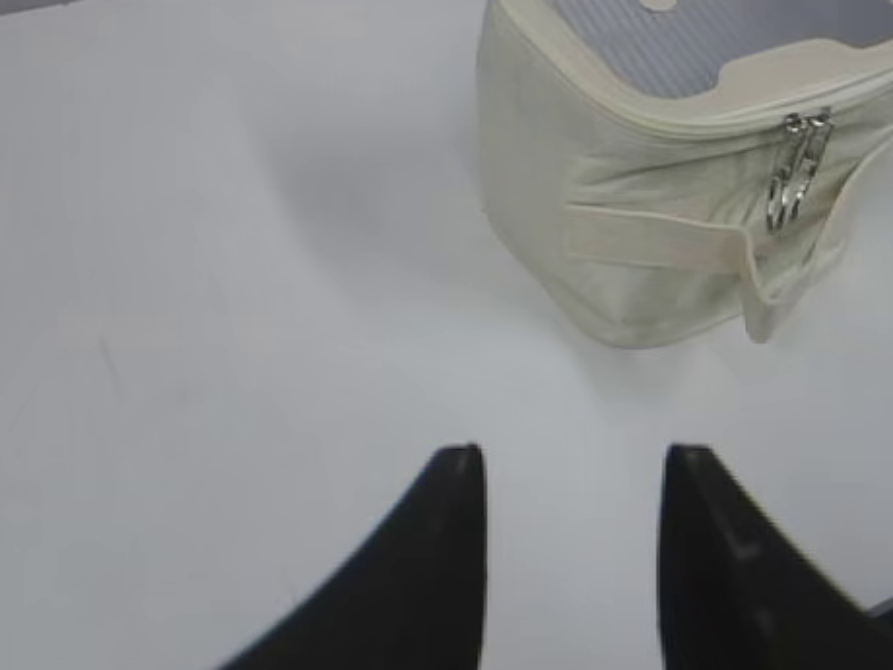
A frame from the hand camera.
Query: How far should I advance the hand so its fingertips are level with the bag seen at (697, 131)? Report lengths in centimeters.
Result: 25.6cm
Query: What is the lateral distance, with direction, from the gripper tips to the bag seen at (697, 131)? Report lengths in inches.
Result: right 2.0in
